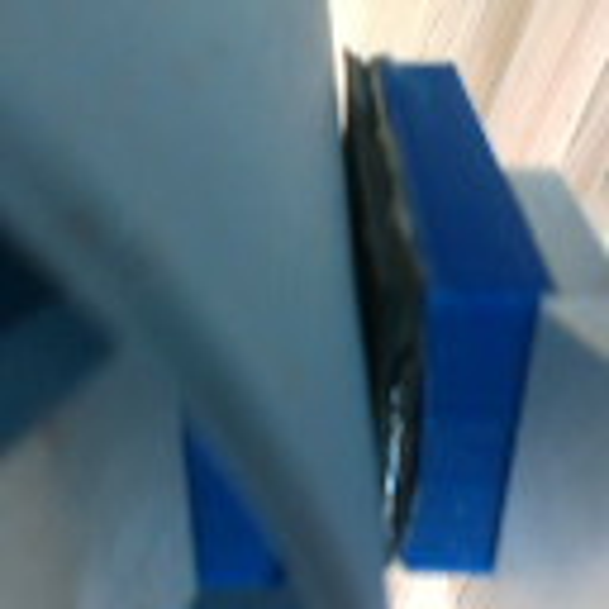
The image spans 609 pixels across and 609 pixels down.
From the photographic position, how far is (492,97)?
0.385 m

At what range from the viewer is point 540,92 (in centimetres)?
39.1

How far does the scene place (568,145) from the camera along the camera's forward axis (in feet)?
1.346

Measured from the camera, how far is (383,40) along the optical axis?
0.357m

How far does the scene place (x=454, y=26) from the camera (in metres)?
0.362

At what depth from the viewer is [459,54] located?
36.9 cm

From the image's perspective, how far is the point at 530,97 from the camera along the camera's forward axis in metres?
0.391

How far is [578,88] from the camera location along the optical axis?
1.298 feet

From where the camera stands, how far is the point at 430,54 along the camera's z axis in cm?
36.7
